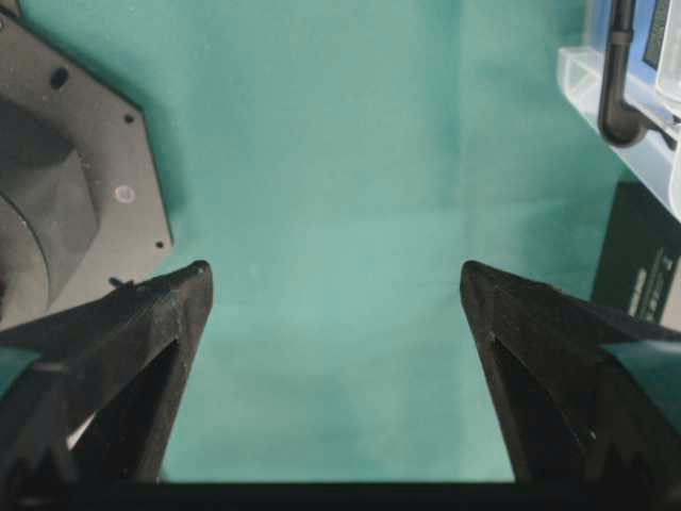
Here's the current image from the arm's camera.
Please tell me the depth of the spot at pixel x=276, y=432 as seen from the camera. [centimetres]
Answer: 51.4 cm.
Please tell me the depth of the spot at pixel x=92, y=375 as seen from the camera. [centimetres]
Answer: 10.2 cm.
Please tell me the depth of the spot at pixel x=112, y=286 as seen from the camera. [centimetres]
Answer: 42.3 cm.
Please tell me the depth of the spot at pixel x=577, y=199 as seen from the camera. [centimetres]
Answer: 42.7 cm.
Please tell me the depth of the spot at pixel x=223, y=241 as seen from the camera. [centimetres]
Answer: 43.1 cm.
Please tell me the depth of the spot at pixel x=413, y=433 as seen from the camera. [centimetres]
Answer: 51.9 cm.
